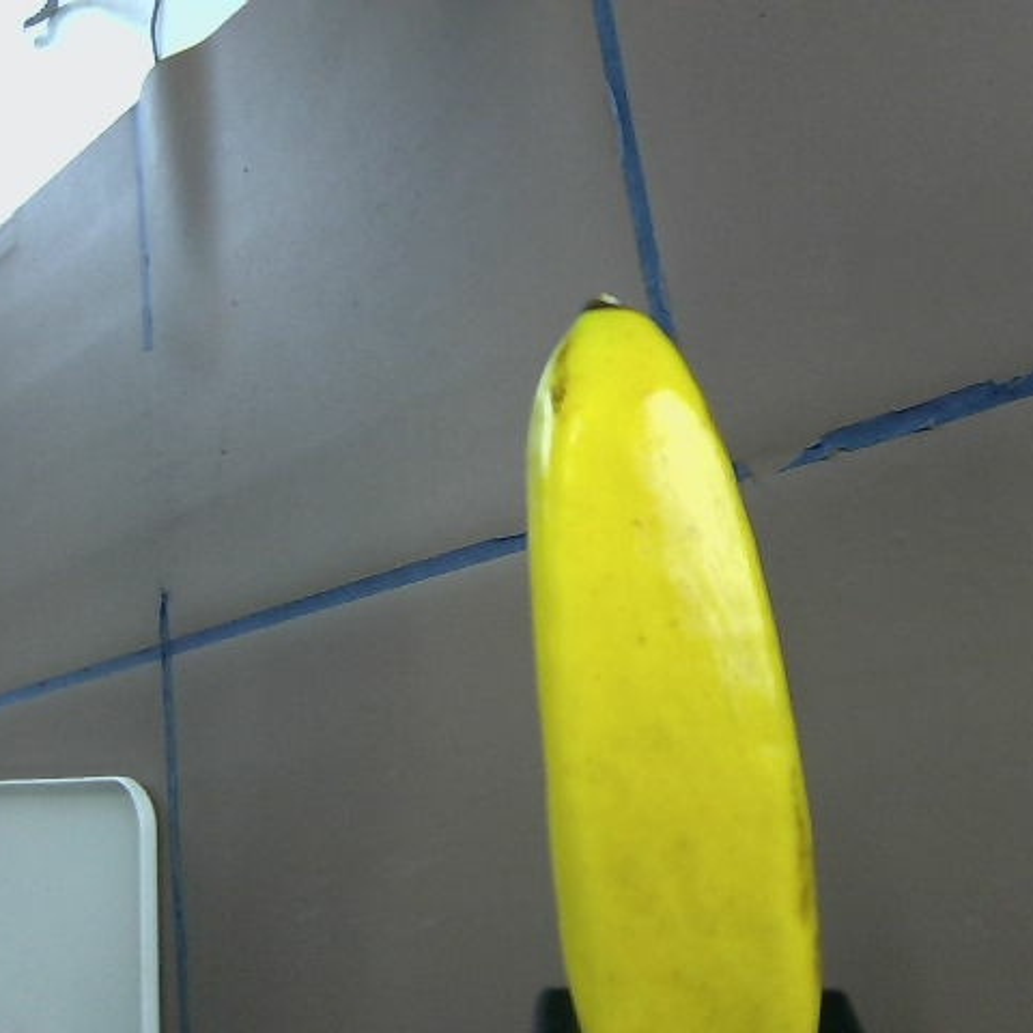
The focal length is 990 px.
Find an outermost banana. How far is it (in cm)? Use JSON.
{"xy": [678, 827], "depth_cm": 11.9}
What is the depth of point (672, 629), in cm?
12.5
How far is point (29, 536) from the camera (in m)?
0.761
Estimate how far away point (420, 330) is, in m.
0.522
